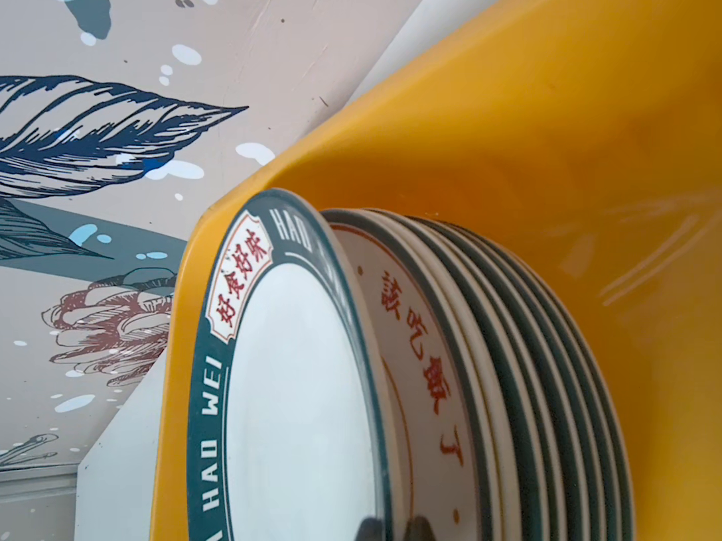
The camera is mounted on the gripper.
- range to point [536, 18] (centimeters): 10.1
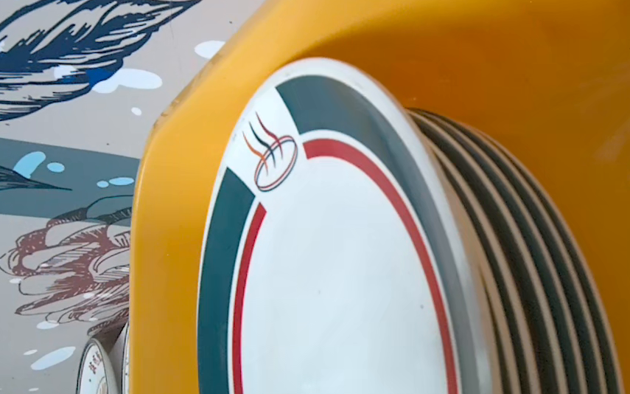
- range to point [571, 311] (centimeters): 10.5
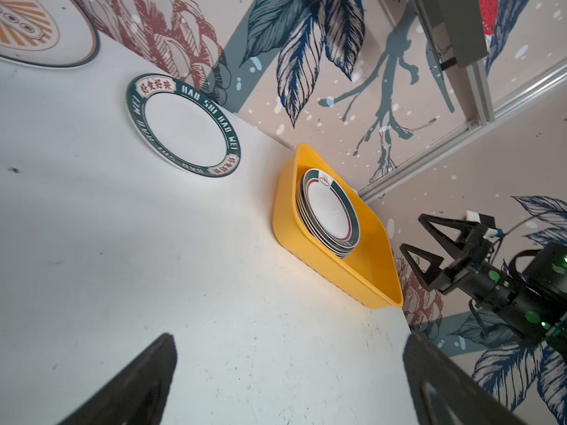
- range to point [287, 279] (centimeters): 39.8
